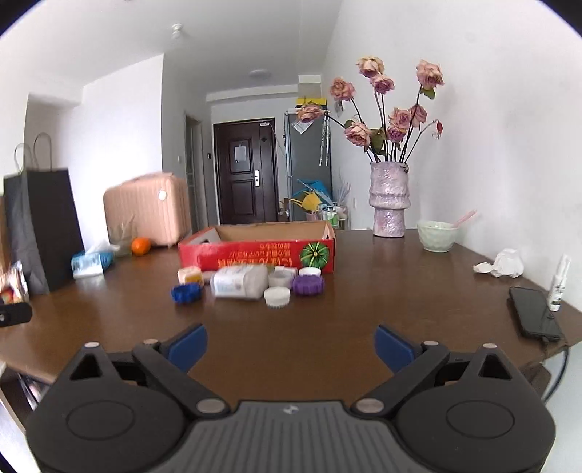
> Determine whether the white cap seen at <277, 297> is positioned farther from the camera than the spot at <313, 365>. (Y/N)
Y.
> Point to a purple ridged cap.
<308, 285>
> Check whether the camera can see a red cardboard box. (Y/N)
Y.
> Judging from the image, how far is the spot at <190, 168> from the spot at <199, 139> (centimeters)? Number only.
60.3
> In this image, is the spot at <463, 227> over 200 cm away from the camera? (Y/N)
N.
